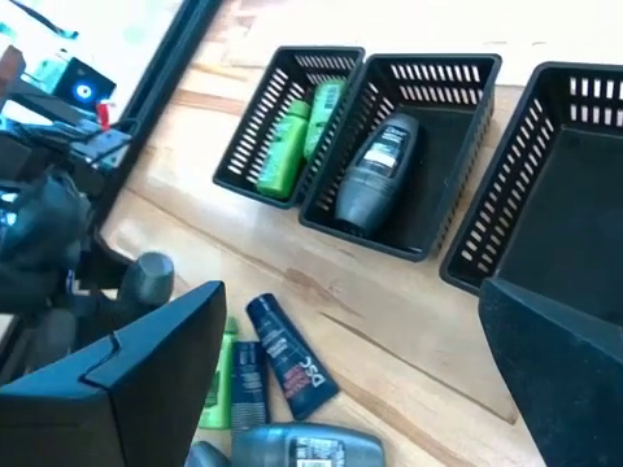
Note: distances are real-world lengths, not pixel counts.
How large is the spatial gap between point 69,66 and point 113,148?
6.355ft

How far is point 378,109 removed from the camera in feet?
1.204

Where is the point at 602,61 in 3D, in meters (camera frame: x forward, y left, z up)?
(0.296, -0.210, 0.124)

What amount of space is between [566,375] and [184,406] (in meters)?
0.071

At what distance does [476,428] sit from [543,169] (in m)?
0.180

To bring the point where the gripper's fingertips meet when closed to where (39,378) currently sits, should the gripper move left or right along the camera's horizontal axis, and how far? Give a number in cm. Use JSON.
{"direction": "left", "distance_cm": 5.3}

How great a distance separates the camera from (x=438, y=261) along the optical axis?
317 millimetres

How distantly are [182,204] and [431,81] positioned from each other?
0.327 m

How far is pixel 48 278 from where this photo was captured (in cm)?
32.9

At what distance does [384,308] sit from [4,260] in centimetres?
28.5

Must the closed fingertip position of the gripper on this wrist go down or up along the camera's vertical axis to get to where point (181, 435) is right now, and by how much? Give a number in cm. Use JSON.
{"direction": "down", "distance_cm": 2.1}

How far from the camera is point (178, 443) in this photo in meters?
0.081

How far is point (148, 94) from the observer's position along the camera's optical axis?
0.642m

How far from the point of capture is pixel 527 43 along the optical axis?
33.3 cm

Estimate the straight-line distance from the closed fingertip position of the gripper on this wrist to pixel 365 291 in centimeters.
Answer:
23.8

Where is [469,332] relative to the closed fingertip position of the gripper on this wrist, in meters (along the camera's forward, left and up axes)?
(0.180, -0.095, -0.050)

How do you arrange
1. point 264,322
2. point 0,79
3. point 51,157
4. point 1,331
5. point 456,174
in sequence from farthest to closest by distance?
point 0,79
point 1,331
point 51,157
point 264,322
point 456,174

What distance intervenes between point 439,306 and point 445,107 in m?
0.167

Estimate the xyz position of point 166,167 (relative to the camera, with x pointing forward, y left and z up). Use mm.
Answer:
(571, 193, 88)

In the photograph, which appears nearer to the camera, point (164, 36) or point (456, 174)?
point (456, 174)

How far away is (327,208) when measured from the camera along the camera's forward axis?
0.348m

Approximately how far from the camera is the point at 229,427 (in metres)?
0.359

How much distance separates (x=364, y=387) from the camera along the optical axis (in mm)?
318

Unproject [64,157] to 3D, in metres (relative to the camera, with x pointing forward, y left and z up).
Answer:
(0.555, 0.321, 0.099)

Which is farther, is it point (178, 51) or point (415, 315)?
point (178, 51)

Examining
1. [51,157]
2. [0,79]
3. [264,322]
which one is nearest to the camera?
[264,322]
